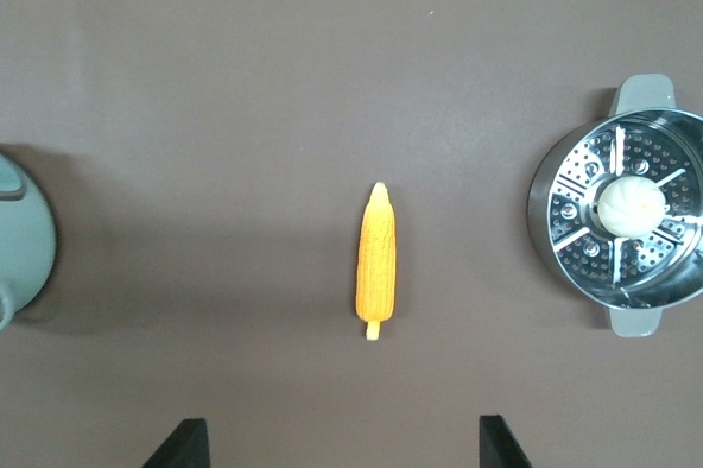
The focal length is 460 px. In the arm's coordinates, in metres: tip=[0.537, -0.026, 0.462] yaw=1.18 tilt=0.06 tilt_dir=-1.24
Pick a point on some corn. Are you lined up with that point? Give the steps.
Corn: at (377, 263)
Where the gripper would land: (379, 251)
Gap right in the image: about -0.004 m
Gap up in the image: about -0.015 m
Image right, in the arm's axes = (cos(yaw), sin(yaw)) = (cos(1.18), sin(1.18)) = (0.381, 0.925)
Image up, in the arm's axes = (-sin(yaw), cos(yaw)) = (-0.925, 0.381)
Move = gap right * image right + gap up * image up = -0.004 * (0.381, 0.925) + (-0.015) * (-0.925, 0.381) = (0.012, -0.009) m
Target = tip + move = (0.537, -0.026) + (0.012, -0.009) = (0.549, -0.035) m
Length of the move = sqrt(0.012^2 + (-0.009)^2) = 0.015 m
Lined up (within 0.02 m)? 0.015 < 0.02, so yes
